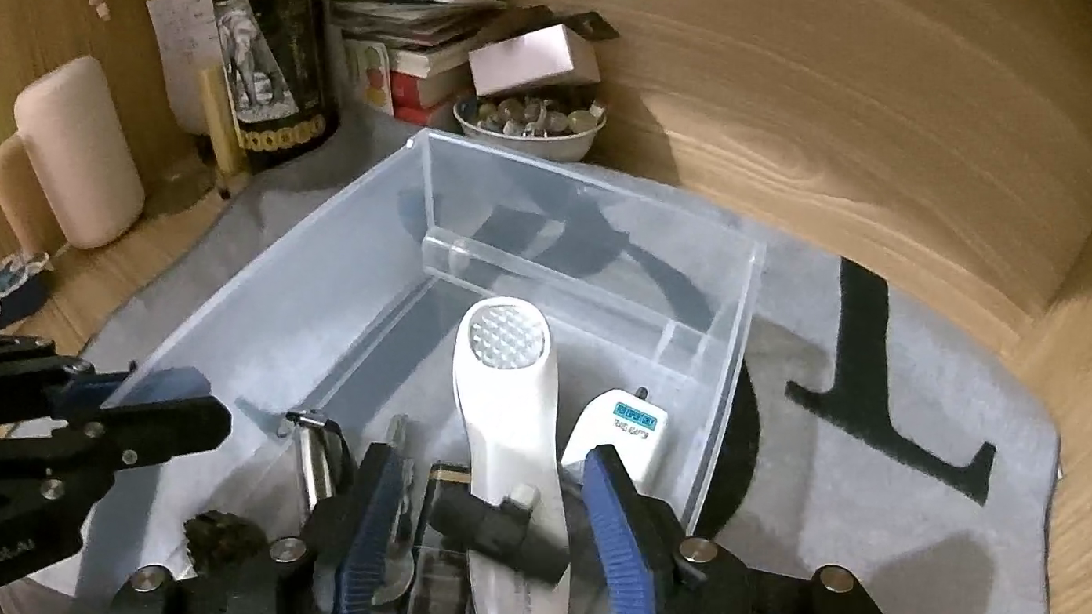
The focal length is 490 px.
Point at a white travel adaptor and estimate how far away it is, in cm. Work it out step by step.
Pixel: (625, 420)
Endpoints: (574, 426), (659, 450)
Apparent span = sqrt((659 - 574)**2 + (450 - 426)**2) = 88 px
Physical span ~ 3.0 cm
Distance = focal length * physical span / apparent span = 490 * 3.0 / 88 = 16.7 cm
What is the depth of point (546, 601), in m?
0.131
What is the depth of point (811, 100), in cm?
24.5
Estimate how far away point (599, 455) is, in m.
0.109
